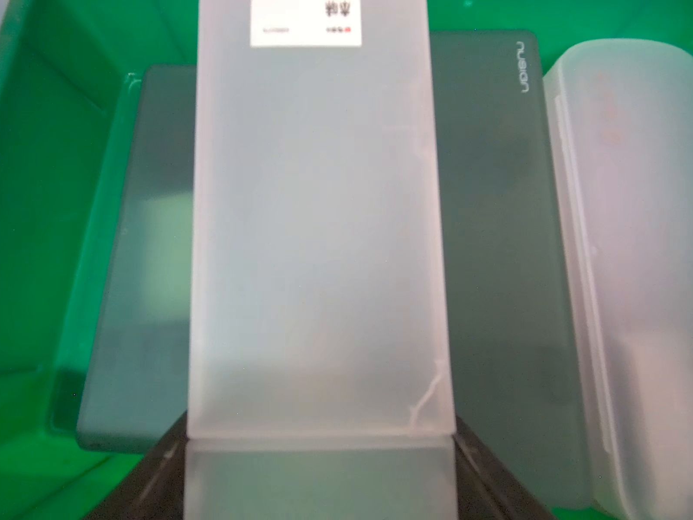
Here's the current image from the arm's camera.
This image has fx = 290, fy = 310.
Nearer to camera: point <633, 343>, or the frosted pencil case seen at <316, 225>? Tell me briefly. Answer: Closer: the frosted pencil case seen at <316, 225>
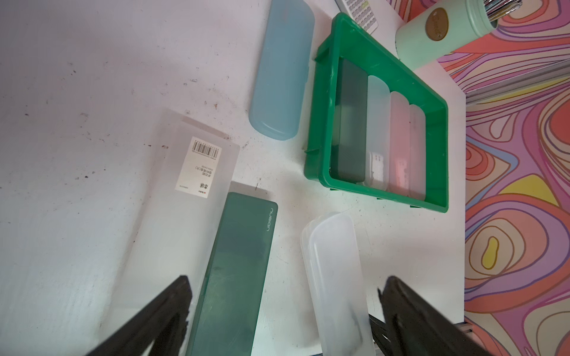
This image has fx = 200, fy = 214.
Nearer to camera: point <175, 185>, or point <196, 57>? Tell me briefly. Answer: Closer: point <175, 185>
